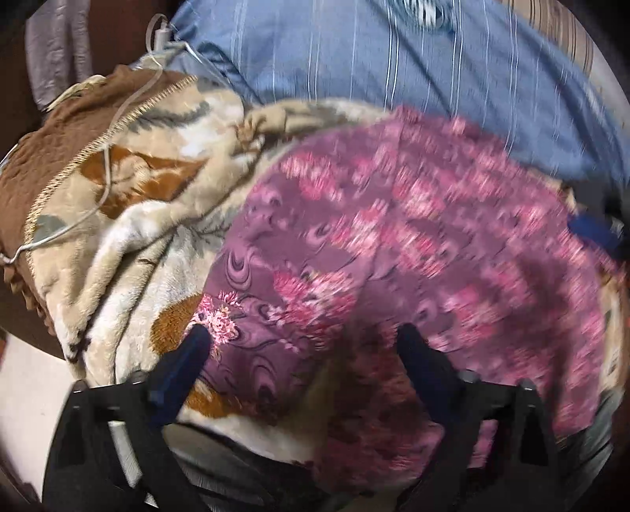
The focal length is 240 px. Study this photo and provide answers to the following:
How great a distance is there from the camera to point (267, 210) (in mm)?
197

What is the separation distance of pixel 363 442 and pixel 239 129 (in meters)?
0.352

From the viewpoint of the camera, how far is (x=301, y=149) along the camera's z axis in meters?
0.238

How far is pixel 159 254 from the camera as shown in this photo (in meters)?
0.189

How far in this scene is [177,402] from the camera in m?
0.068

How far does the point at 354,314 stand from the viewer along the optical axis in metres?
0.165

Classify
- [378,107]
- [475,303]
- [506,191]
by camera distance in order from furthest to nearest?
[378,107] > [506,191] > [475,303]

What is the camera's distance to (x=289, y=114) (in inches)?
12.67

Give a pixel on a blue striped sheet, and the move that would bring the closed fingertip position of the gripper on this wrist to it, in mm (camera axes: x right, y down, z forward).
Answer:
(394, 71), offset (169, -384, 199)

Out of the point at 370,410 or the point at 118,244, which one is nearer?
the point at 370,410

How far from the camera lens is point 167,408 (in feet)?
0.200

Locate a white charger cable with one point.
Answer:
[106, 173]

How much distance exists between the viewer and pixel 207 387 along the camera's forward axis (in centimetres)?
13.5

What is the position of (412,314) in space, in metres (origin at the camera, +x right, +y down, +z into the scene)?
(0.083, 0.042, 0.169)

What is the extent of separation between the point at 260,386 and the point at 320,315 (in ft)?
0.208

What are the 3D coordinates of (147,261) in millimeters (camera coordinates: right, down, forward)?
(-139, 2, 184)

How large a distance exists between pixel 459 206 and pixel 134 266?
334 mm

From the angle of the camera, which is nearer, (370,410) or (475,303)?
(370,410)

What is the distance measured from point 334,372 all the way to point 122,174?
0.928ft
